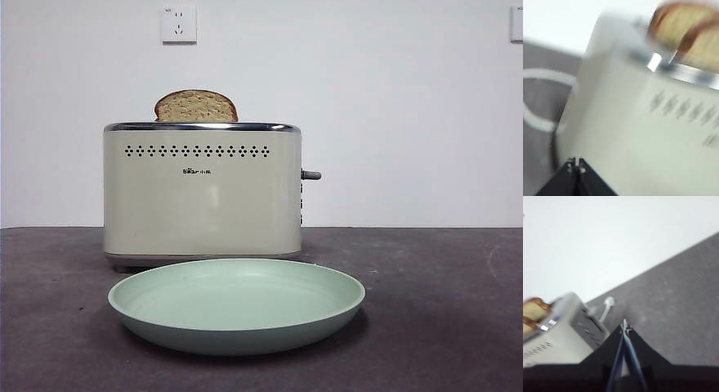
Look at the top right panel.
In this image, the depth of the toaster at (x=687, y=154) is roughly 35.3 cm.
The direct distance between the toaster at (x=687, y=154) and the surface at (x=674, y=49) works out to 11.2 cm.
Depth comparison of the surface at (x=606, y=149) and the surface at (x=568, y=107): the farther is the surface at (x=568, y=107).
The camera is separated from the surface at (x=558, y=31) by 79.0 cm.
From where the picture was taken, the surface at (x=622, y=0) is about 79.8 cm away.
Relative to the camera, the surface at (x=600, y=107) sits at a depth of 33.9 cm.
The estimated depth of the surface at (x=674, y=49) from the camera is 38.8 cm.
